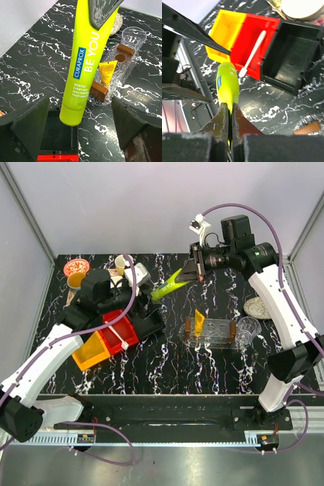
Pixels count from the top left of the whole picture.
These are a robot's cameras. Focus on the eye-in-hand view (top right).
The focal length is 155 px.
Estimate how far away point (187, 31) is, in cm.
18.5
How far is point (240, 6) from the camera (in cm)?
61.7
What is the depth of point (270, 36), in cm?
44.0
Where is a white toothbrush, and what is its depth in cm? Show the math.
Location: (252, 54)
Endpoints: (240, 77), (264, 30)
Apparent size = √((264 − 240)² + (77 − 30)²) = 53 px
Actual size ≈ 18.4 cm
Distance from the camera = focal length × actual size ÷ apparent size = 155 × 18.4 ÷ 53 = 53.8 cm
